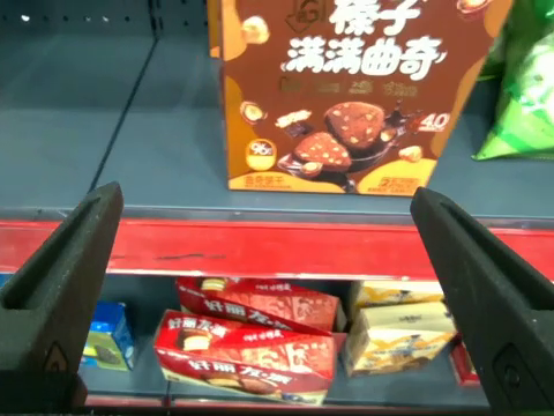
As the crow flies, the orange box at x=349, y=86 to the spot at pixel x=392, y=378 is 54.9 centimetres.
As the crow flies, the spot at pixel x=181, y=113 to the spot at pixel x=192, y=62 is 10.0 centimetres.
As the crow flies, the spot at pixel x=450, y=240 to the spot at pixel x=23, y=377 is 10.2 centimetres.
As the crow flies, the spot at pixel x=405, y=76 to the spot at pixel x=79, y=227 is 19.5 centimetres.
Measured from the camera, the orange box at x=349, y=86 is 22.3 centimetres away.
